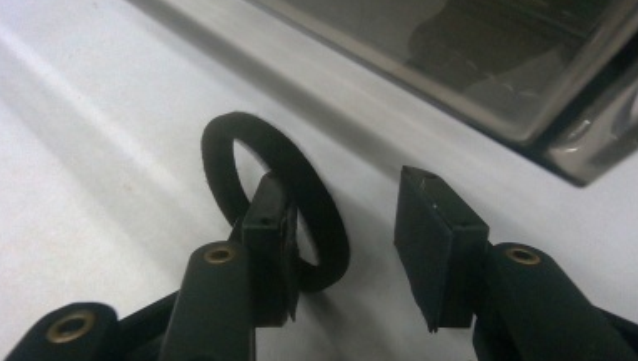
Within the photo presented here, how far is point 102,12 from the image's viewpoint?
163 mm

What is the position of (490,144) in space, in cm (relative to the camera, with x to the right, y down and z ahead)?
(6.0, -1.3, 12.8)

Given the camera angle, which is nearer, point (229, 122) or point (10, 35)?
point (229, 122)

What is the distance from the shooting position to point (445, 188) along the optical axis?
8.5 centimetres

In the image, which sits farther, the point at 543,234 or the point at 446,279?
the point at 543,234

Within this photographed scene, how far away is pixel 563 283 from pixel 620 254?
68 mm

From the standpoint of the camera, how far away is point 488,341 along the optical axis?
6.5 cm

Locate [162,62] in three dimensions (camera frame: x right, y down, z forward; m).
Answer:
(-0.064, -0.048, 0.147)

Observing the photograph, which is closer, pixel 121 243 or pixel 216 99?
pixel 121 243

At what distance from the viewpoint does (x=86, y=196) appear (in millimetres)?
117

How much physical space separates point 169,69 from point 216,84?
22 mm

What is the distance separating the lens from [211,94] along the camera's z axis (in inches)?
5.48

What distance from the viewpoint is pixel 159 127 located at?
13.1 centimetres

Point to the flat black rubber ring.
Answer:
(311, 193)

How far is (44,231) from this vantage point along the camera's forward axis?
0.365 ft

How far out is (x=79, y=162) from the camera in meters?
0.124

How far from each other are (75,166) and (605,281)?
6.72 inches

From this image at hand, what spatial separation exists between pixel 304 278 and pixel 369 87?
7.8 cm
